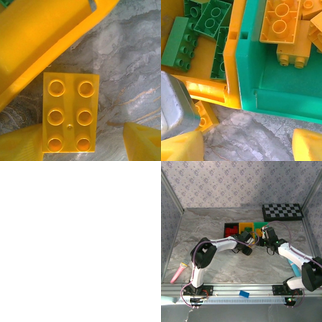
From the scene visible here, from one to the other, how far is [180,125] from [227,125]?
11.2 centimetres

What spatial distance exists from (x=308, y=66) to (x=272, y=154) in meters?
0.102

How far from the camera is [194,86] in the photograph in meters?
0.182

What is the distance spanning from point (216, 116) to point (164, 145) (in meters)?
0.141

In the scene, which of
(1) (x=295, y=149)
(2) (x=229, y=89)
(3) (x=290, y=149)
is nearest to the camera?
(1) (x=295, y=149)

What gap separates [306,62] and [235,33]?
0.083m

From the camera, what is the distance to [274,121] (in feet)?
0.641

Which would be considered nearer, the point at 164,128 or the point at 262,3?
the point at 164,128

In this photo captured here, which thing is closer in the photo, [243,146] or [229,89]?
[229,89]

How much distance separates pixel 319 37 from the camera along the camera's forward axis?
15.1cm

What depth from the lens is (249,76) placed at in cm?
14.5

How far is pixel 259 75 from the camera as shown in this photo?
18.4cm

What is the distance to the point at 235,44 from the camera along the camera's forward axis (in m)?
0.137

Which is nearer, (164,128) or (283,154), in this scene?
(164,128)

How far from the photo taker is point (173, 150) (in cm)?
7.2

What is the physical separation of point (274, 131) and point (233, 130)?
0.047 metres

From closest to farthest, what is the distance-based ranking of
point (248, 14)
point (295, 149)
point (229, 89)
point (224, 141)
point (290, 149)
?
point (295, 149), point (248, 14), point (229, 89), point (290, 149), point (224, 141)

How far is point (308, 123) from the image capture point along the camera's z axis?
0.185 meters

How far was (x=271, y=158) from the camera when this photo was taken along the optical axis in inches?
7.45

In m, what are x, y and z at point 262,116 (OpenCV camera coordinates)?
(0.024, 0.041, 0.200)

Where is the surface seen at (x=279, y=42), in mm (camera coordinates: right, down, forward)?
(33, -33, 151)

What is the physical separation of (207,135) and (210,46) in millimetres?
112

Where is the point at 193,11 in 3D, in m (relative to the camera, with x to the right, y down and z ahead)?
(-0.063, -0.091, 0.228)
